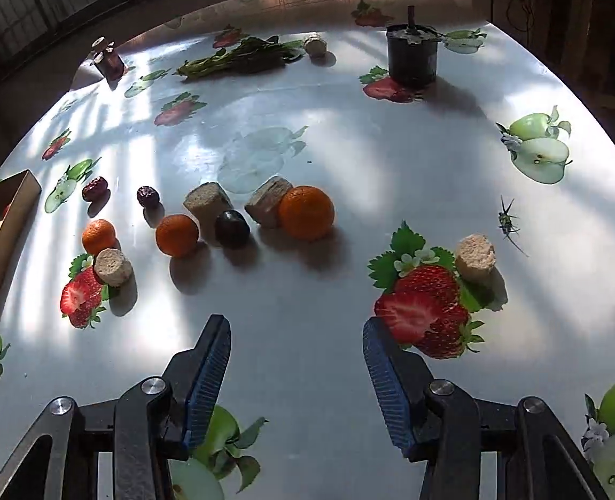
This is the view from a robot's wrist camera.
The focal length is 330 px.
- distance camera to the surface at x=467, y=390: 151 millimeters
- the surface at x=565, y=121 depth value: 220 millimeters
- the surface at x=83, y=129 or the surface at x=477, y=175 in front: the surface at x=477, y=175
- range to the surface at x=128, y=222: 267 millimeters
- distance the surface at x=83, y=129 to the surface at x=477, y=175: 555 millimeters
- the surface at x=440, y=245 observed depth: 205 millimeters
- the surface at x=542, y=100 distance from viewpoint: 246 millimeters
